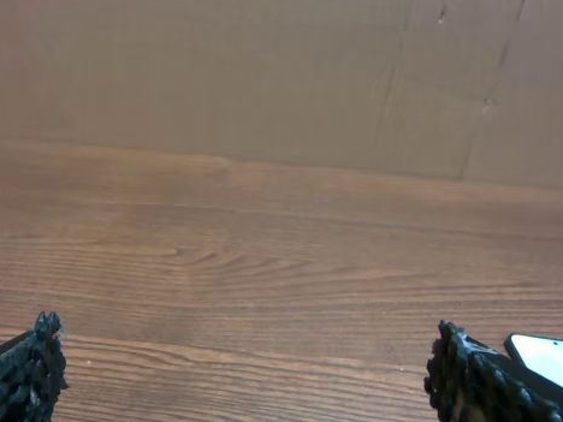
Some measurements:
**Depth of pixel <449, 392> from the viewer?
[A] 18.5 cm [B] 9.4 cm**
[B] 9.4 cm

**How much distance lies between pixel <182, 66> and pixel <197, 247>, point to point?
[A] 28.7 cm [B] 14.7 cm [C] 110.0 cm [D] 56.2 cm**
[A] 28.7 cm

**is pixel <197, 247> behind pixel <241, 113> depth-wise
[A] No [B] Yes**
[A] No

